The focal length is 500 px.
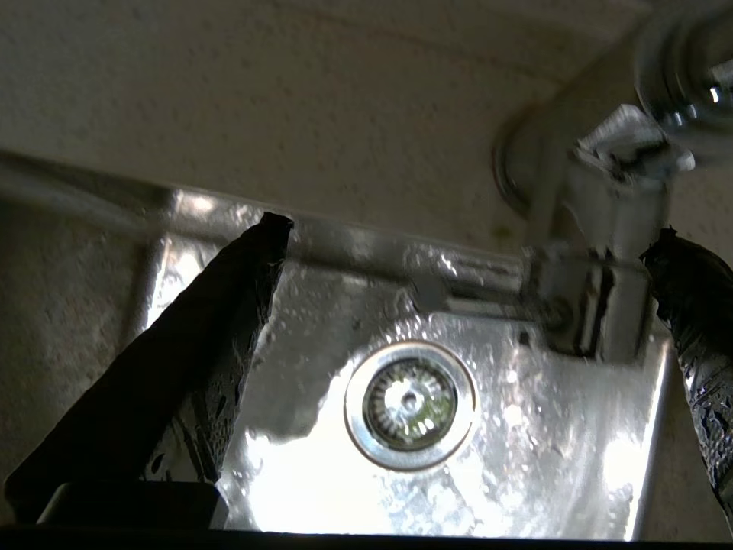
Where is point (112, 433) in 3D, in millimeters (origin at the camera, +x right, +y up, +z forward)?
(-34, -21, 70)

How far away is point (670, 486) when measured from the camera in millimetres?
407

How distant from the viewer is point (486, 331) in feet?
1.475

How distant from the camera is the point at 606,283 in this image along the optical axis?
6.13 inches

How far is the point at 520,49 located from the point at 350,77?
83 mm

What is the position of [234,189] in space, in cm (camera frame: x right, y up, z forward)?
(-6.0, 3.9, 23.8)

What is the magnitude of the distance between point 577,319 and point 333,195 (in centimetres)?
12.8

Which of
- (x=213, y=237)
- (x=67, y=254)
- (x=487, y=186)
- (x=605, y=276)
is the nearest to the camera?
(x=605, y=276)

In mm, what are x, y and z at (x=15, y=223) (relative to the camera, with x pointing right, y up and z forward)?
(-186, 27, 285)

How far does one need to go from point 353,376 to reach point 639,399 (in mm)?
270

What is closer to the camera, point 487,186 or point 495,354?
point 487,186

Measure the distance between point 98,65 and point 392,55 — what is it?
13.3 cm

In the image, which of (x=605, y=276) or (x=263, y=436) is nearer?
(x=605, y=276)

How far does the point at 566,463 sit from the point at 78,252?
0.436m

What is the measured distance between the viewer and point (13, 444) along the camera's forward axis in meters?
0.328

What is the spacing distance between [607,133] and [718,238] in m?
0.151

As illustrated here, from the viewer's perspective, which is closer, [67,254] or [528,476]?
[67,254]

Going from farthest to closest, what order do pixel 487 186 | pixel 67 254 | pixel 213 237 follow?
pixel 213 237, pixel 67 254, pixel 487 186

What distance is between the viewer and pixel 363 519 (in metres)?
0.451

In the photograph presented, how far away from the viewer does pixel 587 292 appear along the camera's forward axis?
158mm

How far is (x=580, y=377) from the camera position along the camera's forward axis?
1.474ft

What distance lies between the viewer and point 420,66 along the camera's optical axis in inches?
9.49

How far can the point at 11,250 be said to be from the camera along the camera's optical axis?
28.8 cm
